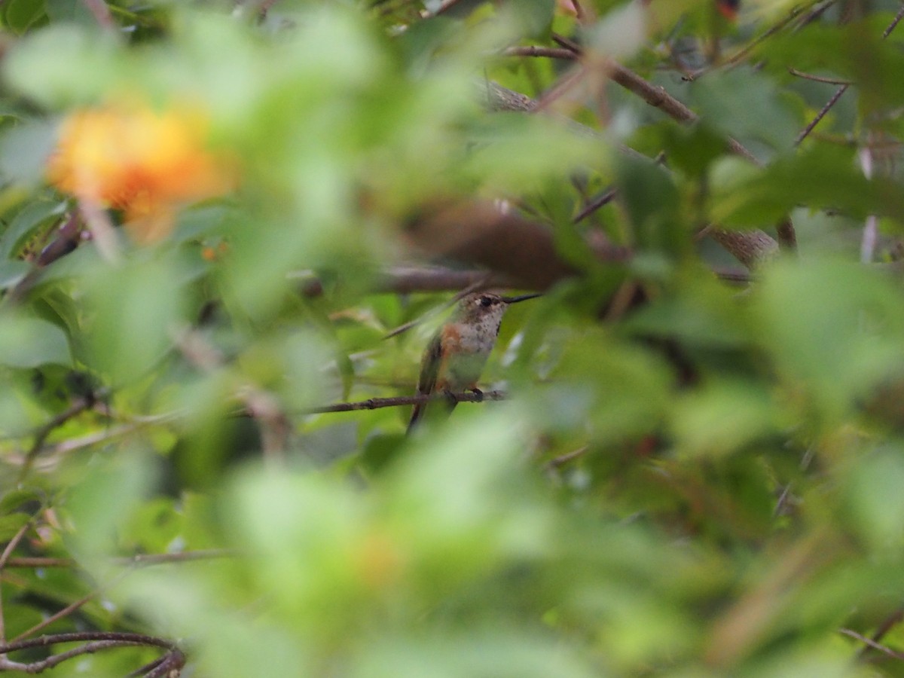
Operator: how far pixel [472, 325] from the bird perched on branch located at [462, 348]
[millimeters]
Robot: 13
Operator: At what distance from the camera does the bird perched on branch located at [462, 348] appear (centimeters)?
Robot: 70.1
